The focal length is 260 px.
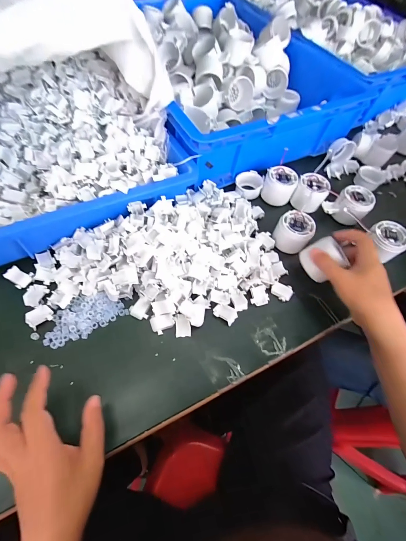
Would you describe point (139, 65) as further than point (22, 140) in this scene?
No

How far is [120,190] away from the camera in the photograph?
385mm

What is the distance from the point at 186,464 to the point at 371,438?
25.57 inches

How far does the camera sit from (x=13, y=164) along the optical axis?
401mm

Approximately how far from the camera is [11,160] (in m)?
0.40

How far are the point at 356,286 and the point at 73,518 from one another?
40.0cm

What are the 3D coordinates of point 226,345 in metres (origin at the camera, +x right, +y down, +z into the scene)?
(0.032, 0.108, 0.368)

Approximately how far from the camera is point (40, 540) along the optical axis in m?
0.20

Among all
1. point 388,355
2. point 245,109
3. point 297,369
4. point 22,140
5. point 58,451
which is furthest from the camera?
point 245,109

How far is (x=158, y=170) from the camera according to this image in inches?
16.82

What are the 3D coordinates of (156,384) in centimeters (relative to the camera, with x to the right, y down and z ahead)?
(-6.3, 15.2, 33.2)

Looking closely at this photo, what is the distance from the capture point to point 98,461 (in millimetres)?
245

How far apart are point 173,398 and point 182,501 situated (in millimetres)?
270

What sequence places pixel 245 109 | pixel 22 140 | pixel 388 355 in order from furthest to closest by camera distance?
pixel 245 109 → pixel 22 140 → pixel 388 355

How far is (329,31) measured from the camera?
0.71 meters

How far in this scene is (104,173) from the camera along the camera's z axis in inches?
15.66

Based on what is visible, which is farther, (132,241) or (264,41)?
(264,41)

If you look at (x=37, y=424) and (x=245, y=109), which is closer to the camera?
(x=37, y=424)

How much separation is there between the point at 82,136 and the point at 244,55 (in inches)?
15.99

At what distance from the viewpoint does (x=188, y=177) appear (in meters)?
0.43

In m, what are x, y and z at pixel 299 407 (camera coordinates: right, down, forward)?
(0.179, 0.259, 0.489)

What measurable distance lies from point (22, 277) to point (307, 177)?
52.2 cm

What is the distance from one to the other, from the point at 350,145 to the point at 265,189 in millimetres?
247
